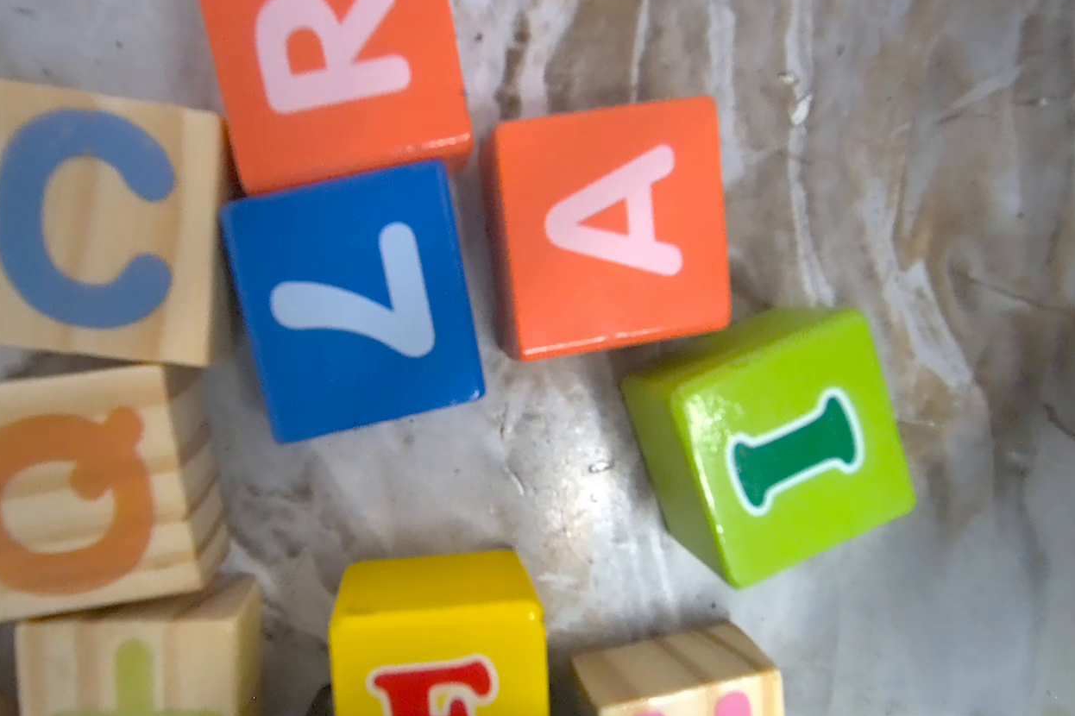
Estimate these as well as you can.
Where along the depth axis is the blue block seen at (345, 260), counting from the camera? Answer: approx. 2.9 in
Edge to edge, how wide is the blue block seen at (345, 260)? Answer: approx. 1.1 in
